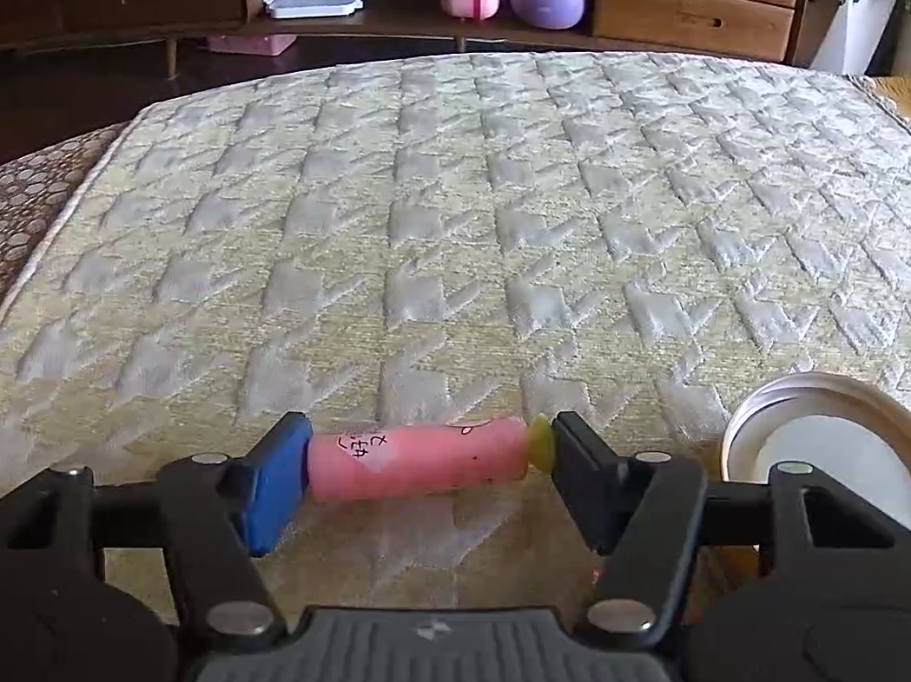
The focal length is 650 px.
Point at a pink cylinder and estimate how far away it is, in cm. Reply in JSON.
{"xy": [416, 461], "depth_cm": 13.4}
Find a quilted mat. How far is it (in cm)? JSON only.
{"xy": [524, 213], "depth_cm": 26.7}
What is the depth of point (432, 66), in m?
0.388
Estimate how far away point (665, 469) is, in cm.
9.6
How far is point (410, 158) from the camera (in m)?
0.301
